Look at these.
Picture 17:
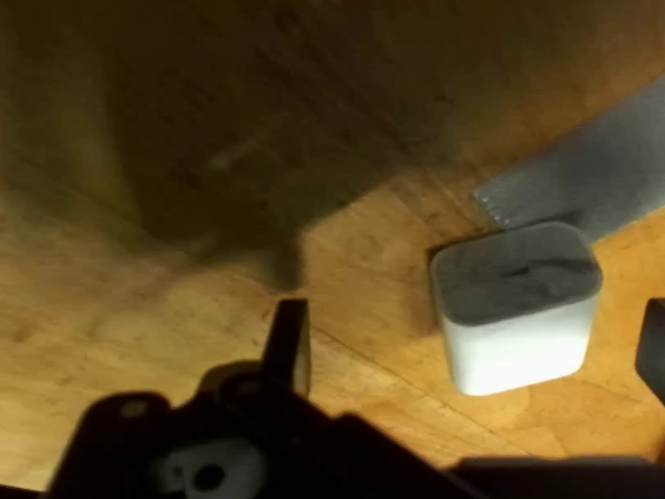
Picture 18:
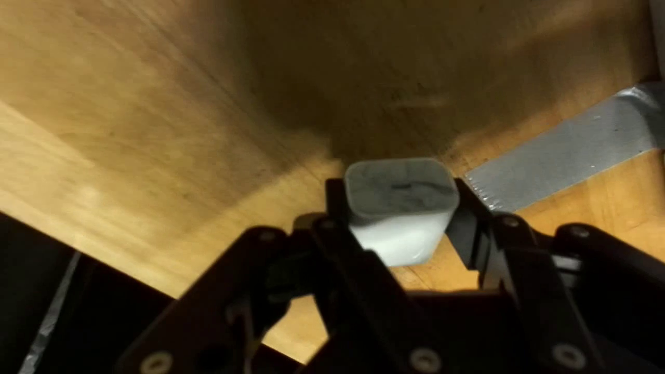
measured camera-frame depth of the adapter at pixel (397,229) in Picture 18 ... 14.6 centimetres
